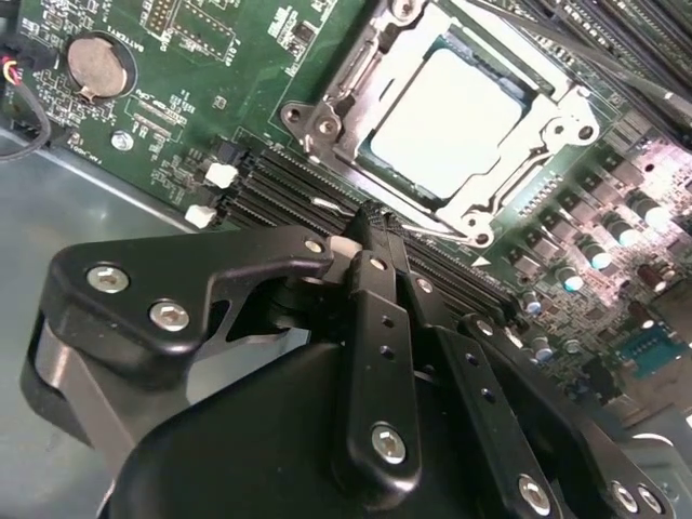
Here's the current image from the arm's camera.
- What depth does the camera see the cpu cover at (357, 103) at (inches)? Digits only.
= 5.9
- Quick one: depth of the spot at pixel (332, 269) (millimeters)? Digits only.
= 115
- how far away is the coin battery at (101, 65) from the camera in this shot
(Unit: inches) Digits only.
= 5.8
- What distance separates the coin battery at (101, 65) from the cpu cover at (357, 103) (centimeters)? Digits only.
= 9.0
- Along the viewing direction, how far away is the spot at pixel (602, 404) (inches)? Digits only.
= 8.1
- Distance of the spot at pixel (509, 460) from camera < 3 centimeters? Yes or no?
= No.
